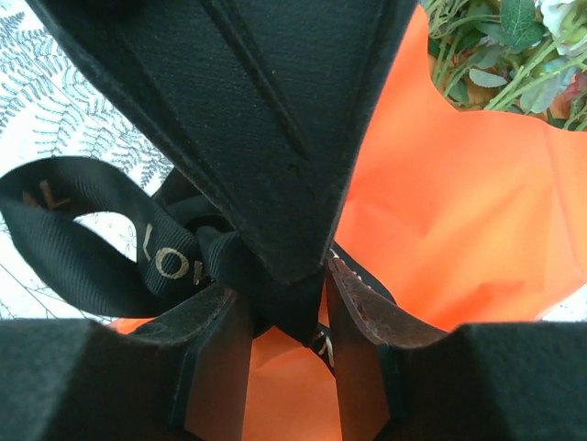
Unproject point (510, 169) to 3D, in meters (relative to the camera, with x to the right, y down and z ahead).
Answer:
(0.135, -0.031, 0.224)

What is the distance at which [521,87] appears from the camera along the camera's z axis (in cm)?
28.5

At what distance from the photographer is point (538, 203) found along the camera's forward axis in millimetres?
217

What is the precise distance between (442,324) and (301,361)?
0.08 metres

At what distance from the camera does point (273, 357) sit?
0.16 metres

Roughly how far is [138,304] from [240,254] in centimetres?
4.5

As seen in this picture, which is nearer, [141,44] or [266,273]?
[141,44]

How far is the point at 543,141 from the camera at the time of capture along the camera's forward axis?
245mm

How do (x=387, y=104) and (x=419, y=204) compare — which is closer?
(x=419, y=204)

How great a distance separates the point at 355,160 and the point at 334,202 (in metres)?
0.01

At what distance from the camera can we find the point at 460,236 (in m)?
0.20

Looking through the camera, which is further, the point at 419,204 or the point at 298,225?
the point at 419,204

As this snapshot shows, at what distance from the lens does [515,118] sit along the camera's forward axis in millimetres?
253

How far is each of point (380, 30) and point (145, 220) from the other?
10.1cm

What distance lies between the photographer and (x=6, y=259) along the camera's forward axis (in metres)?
0.19

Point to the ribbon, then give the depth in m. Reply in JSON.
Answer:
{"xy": [156, 262], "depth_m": 0.125}

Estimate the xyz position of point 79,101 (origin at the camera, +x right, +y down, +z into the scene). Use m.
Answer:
(-0.137, -0.074, 0.227)

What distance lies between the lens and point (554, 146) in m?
0.25
